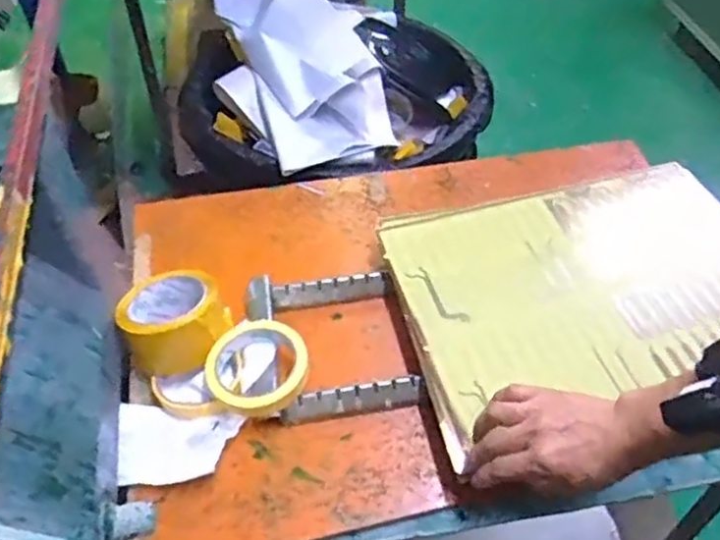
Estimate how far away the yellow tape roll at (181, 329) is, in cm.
71.6
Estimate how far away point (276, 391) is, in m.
0.684
